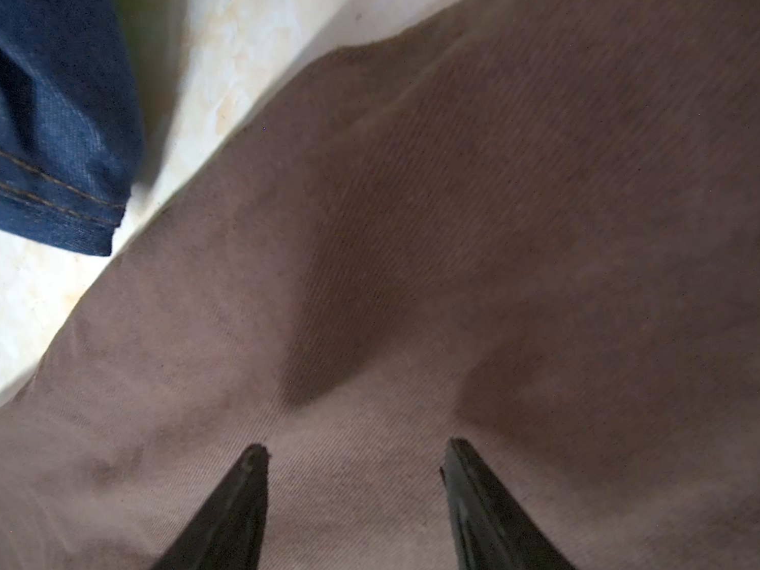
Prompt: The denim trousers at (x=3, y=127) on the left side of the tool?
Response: yes

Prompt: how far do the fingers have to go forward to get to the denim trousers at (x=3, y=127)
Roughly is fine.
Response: 3 centimeters

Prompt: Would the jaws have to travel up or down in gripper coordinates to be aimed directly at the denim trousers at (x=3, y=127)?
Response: up

